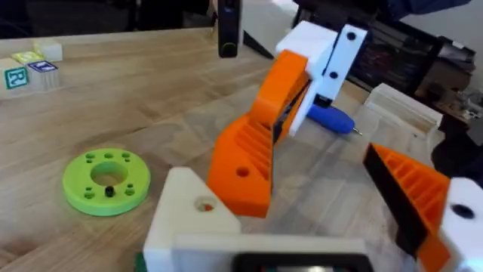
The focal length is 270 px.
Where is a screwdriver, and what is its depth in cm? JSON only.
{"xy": [329, 116], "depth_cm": 59.4}
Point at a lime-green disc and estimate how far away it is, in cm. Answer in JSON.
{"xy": [101, 200], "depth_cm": 29.0}
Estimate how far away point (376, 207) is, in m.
0.46
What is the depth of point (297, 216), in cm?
38.3
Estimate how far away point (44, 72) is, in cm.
40.8
